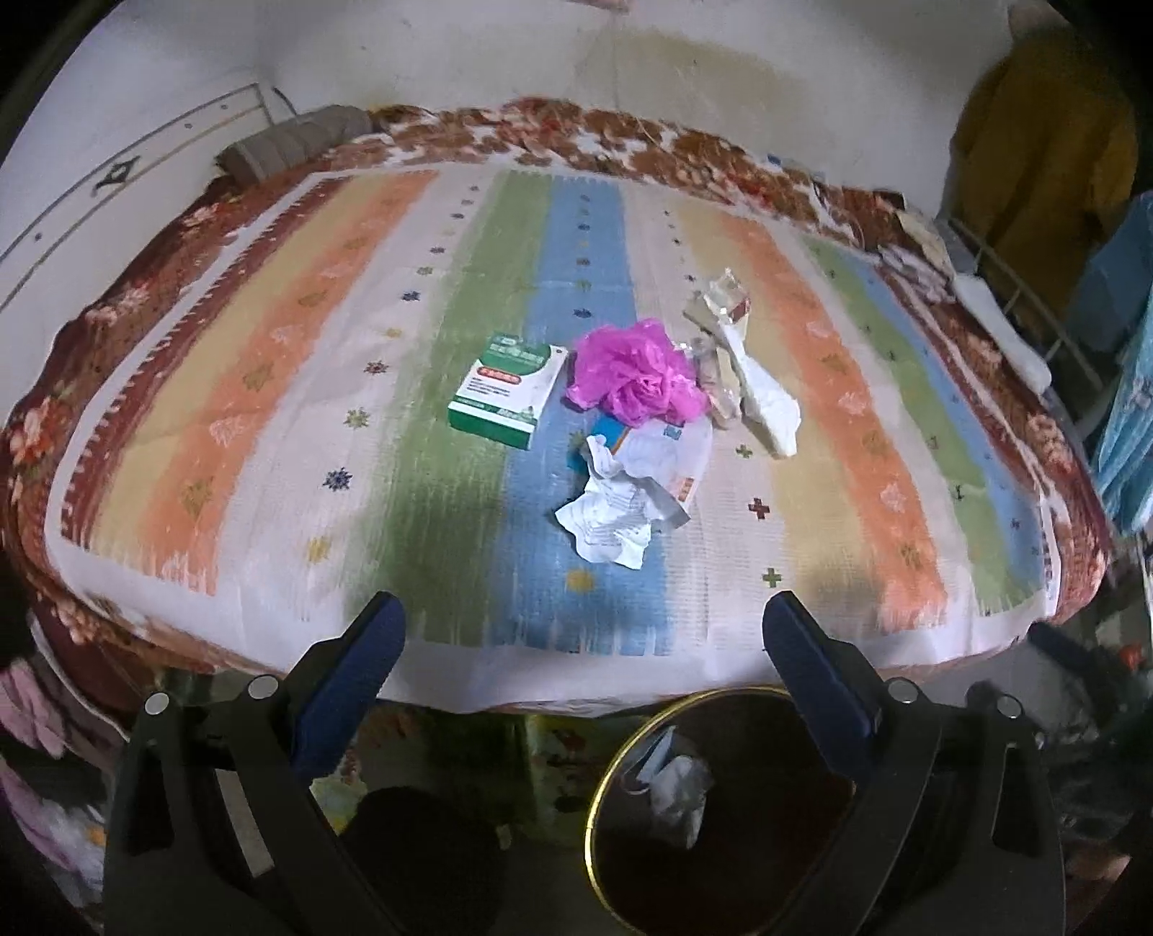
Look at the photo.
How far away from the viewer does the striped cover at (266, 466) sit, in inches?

11.7 in

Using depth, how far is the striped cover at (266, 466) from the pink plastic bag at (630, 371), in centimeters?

30.7 cm

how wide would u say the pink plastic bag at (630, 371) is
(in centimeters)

10.0 cm

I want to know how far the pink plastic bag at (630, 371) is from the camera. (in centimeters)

33.2 cm

